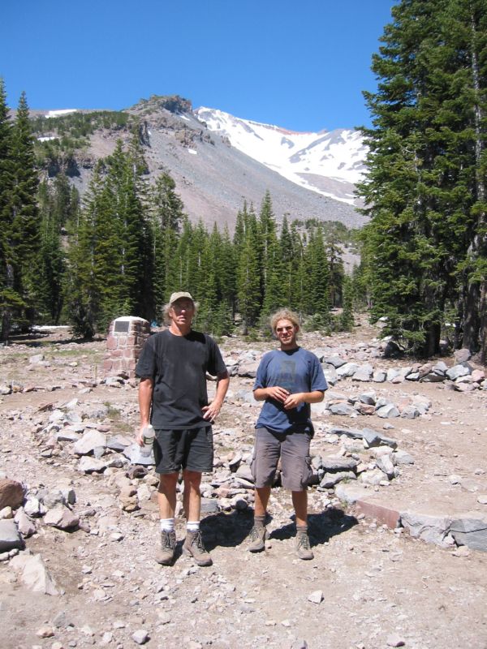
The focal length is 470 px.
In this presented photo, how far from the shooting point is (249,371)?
547 inches

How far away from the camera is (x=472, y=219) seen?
52.0 feet

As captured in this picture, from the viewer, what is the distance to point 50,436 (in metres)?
7.09

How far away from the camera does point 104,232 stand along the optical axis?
101 ft

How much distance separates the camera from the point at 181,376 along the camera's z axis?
3971 mm

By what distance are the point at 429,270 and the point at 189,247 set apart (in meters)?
47.1

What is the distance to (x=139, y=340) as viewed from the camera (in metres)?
13.5

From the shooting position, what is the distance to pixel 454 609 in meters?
3.36

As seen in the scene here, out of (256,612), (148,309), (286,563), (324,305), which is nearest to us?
(256,612)

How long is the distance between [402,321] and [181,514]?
1397cm

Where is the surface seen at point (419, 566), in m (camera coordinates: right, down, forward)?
(1.49, 2.05, 3.99)

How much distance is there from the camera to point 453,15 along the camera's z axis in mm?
15789

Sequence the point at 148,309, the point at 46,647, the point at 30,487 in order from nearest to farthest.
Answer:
1. the point at 46,647
2. the point at 30,487
3. the point at 148,309

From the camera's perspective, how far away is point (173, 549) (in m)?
3.94

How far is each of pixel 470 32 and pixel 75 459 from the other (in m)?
17.8

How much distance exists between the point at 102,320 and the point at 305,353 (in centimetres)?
2699

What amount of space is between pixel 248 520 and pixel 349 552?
1.12m

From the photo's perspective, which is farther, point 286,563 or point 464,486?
point 464,486

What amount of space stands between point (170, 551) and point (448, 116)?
55.4 feet

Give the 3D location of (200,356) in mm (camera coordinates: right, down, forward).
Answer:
(-374, 276, 4059)

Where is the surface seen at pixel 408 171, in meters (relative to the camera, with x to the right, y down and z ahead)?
(5.79, -5.36, 16.52)

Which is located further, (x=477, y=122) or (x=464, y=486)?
(x=477, y=122)

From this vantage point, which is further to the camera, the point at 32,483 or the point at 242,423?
the point at 242,423
